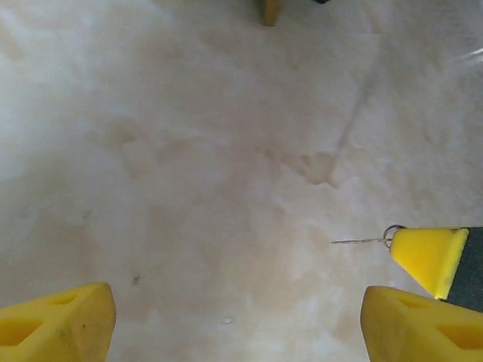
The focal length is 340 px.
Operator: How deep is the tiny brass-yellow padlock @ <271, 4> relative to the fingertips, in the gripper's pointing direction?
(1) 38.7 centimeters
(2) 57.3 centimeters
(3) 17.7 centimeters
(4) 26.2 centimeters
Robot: (3) 17.7 centimeters
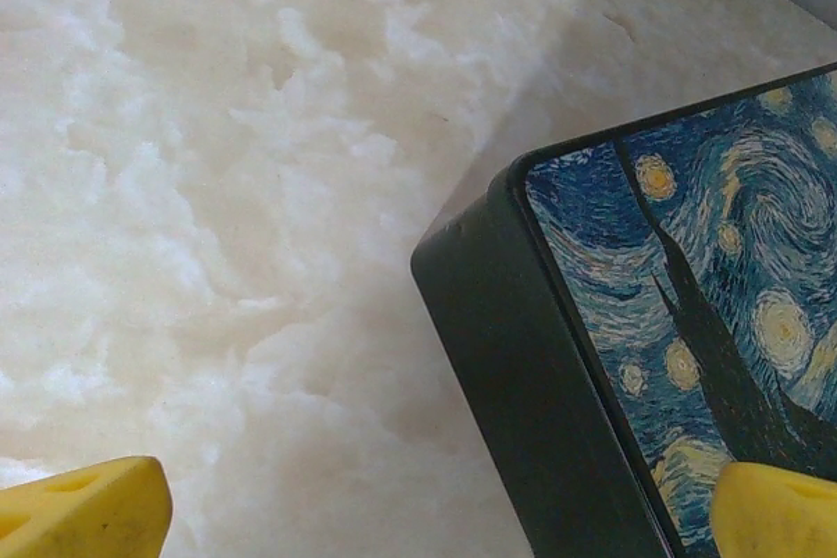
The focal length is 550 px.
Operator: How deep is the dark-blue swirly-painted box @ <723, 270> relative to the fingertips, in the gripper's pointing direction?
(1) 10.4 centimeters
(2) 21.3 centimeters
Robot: (1) 10.4 centimeters
